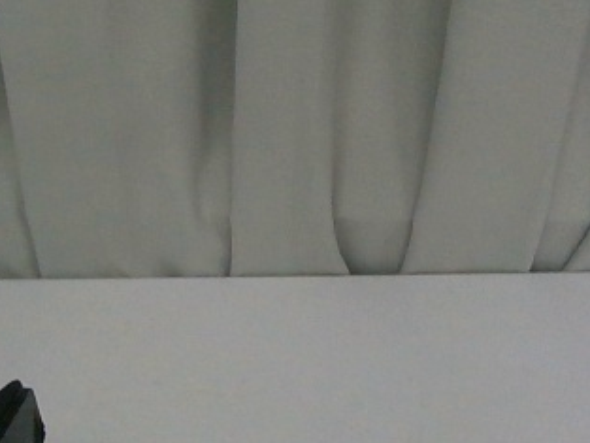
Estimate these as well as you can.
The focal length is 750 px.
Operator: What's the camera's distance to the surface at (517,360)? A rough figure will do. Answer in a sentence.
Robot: Seen from the camera, the surface at (517,360) lies at a depth of 0.50 m.
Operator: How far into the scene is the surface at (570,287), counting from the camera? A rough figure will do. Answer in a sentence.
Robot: Measured from the camera, the surface at (570,287) is 0.57 m away.
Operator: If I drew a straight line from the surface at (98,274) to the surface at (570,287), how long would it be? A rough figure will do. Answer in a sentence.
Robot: The surface at (98,274) and the surface at (570,287) sit about 0.36 m from each other.
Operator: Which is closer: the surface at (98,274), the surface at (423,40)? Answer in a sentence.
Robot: In this photo, of the surface at (98,274) and the surface at (423,40), the one closer to the camera is the surface at (423,40).
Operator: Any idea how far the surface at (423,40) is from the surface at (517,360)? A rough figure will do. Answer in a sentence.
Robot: Between the surface at (423,40) and the surface at (517,360), the distance is 0.22 m.
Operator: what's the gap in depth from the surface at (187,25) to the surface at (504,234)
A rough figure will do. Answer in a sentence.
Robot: In this image, the surface at (504,234) is behind the surface at (187,25) by roughly 0.10 m.
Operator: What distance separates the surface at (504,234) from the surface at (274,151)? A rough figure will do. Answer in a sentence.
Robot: The straight-line distance between the surface at (504,234) and the surface at (274,151) is 0.18 m.
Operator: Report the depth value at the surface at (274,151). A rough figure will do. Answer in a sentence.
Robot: From where the picture was taken, the surface at (274,151) is about 0.49 m away.
